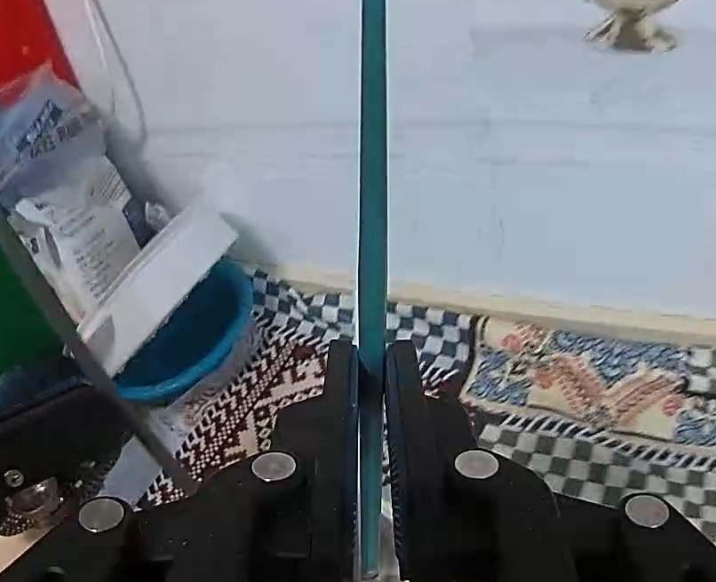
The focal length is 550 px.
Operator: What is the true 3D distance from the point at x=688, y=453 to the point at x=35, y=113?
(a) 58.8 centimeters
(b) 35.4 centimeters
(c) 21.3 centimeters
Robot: (a)
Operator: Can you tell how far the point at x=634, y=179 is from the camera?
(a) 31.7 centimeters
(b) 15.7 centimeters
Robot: (a)
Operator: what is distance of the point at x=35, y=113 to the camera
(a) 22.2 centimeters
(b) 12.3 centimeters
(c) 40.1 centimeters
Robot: (c)
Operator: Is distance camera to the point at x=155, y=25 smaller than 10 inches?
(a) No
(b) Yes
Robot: (a)
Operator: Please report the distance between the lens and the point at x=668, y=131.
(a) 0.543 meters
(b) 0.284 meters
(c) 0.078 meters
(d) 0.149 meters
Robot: (b)
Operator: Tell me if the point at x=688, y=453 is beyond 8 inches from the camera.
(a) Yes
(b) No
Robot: (a)
